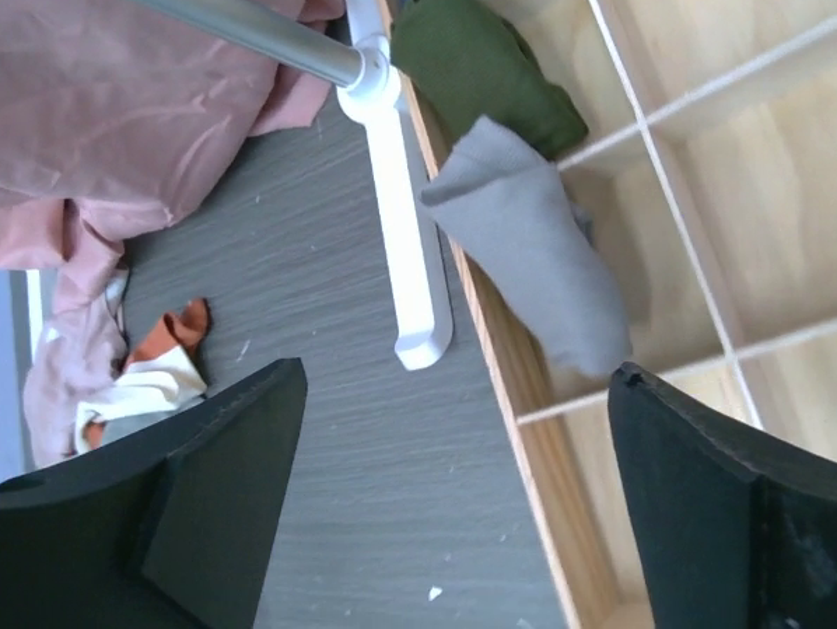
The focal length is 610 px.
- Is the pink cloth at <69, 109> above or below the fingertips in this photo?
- Above
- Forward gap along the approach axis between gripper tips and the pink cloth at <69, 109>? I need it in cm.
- Around 21.2 centimeters
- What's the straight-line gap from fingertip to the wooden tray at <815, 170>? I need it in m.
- Around 0.217 meters
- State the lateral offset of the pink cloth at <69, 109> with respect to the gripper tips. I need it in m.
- Left by 0.215 meters
